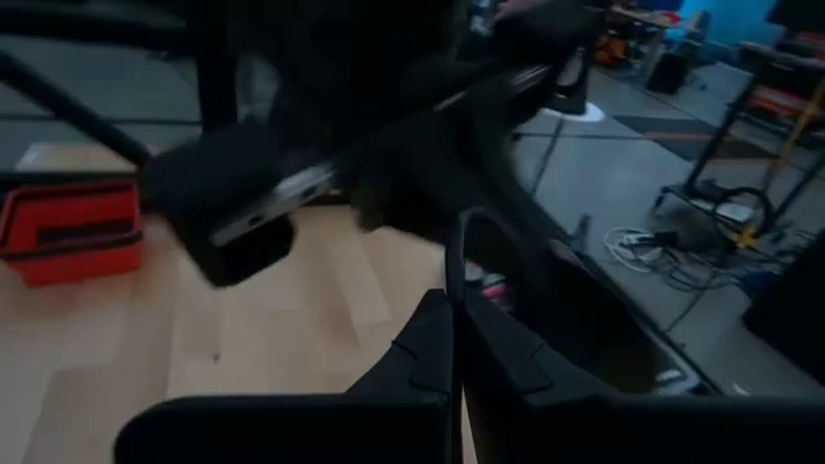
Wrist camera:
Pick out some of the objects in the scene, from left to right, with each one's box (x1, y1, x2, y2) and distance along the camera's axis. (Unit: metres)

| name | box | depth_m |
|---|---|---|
| red plastic bin | [0, 180, 143, 287] | 0.464 |
| white cable | [603, 228, 663, 273] | 2.331 |

